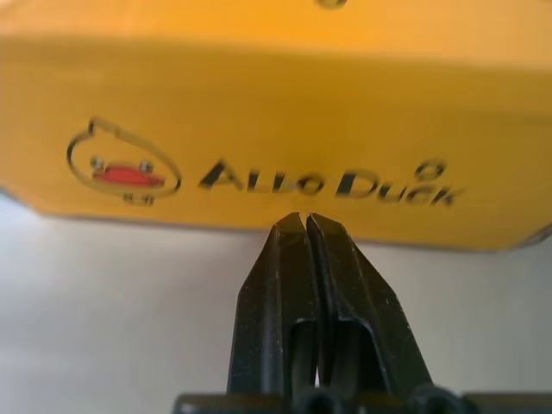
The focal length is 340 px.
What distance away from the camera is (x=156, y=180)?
93 mm

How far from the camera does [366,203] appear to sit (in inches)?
3.77

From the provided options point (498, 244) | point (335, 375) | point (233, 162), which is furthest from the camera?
point (498, 244)

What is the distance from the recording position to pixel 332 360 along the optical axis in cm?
6.5

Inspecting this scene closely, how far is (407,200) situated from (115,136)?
0.08m

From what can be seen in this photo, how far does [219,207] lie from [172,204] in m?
0.01

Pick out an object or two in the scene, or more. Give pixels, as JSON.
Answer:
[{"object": "lid wall", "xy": [276, 130]}]

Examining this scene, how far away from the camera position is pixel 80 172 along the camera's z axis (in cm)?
9.4

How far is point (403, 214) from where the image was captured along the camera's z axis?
0.10 meters

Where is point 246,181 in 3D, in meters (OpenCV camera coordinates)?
(-0.008, -0.007, 0.091)

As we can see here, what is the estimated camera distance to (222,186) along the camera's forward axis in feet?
0.31

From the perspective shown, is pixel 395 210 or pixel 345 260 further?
pixel 395 210

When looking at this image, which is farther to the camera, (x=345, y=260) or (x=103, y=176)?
(x=103, y=176)

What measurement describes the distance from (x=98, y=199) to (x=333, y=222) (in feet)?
0.23

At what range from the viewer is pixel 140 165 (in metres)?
0.09

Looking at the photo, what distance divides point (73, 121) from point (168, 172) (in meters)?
0.03

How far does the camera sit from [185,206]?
10.1cm

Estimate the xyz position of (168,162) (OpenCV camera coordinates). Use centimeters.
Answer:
(-2.7, -1.2, 8.7)
